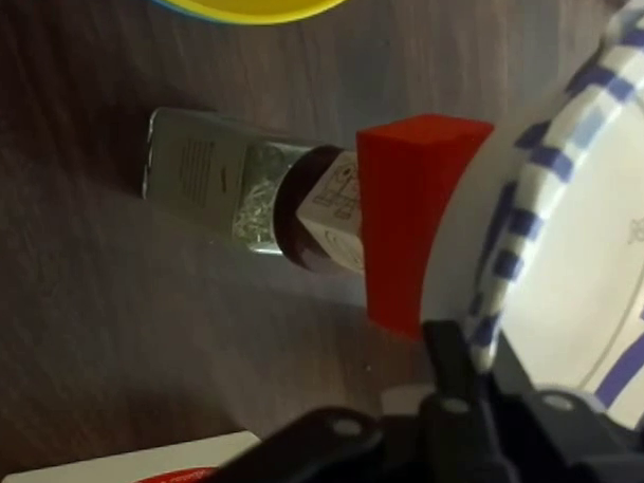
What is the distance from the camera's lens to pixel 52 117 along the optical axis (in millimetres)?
296

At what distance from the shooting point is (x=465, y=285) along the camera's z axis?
15.3 cm

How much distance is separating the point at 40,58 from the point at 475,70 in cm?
24.5

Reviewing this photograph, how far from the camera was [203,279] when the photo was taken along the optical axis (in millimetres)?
365

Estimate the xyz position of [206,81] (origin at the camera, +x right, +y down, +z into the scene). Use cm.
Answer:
(-4.9, -6.8, 33.3)

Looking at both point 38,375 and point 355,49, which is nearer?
point 38,375

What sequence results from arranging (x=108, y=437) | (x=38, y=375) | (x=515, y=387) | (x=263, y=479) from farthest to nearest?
(x=108, y=437) > (x=38, y=375) > (x=515, y=387) > (x=263, y=479)

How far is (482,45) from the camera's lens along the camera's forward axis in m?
0.438

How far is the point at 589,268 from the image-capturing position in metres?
0.220

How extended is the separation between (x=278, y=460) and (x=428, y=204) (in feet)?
0.319

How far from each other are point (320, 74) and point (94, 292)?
14.5 centimetres

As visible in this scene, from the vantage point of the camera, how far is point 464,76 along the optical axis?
43.6cm

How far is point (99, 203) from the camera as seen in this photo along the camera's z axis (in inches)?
12.57

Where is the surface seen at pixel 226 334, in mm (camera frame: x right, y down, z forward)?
(-47, 46, 385)

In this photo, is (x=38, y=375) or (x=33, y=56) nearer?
(x=33, y=56)

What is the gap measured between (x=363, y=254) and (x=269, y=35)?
0.547 ft

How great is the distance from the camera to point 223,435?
0.402m

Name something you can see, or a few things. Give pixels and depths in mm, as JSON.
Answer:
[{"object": "white paper plate", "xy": [586, 246], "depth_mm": 216}]
